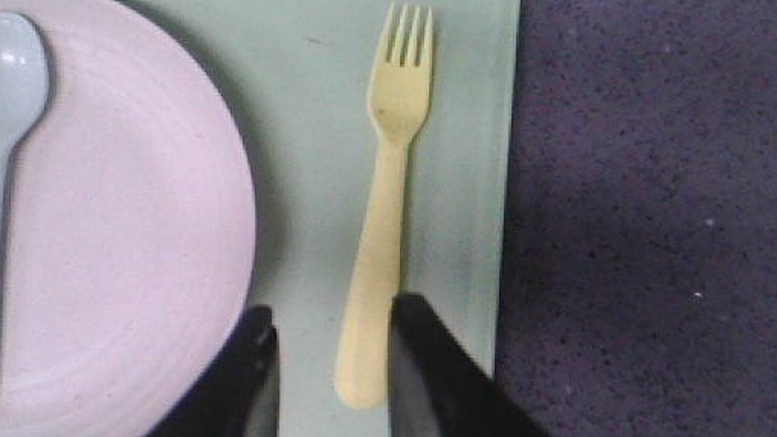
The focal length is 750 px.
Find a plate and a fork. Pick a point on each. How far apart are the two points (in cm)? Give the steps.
Plate: pixel (132, 226), depth: about 29.6 cm
Fork: pixel (400, 81), depth: about 30.8 cm
Offset in the image plane: about 12.2 cm
Depth offset = 30.8 - 29.6 = 1.2 cm
Distance = sqrt(offset in the image plane^2 + depth offset^2) = sqrt(12.2^2 + 1.2^2) = 12.3 cm
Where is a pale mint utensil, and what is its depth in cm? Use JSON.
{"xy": [6, 93], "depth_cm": 29.8}
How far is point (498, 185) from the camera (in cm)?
29.3
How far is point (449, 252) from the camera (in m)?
0.297
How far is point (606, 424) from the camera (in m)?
0.286
